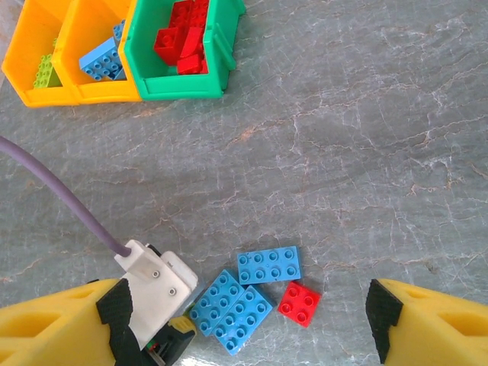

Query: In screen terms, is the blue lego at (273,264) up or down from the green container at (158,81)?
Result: down
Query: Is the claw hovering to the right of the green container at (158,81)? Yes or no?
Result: yes
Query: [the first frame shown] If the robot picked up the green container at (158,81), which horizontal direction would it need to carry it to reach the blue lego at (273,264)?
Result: right
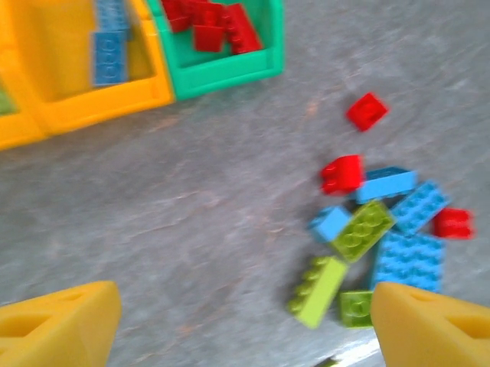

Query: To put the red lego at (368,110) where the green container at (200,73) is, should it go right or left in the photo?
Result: left
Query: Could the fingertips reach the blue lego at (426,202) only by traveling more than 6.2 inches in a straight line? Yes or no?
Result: yes
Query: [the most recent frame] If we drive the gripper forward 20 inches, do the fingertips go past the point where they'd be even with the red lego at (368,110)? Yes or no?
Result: yes
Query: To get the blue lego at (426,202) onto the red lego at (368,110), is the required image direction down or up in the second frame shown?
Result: up
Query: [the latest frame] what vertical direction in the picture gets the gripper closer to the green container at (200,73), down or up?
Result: up
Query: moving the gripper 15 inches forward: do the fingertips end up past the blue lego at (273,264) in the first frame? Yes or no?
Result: yes
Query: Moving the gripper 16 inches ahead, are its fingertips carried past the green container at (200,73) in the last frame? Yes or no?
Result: yes
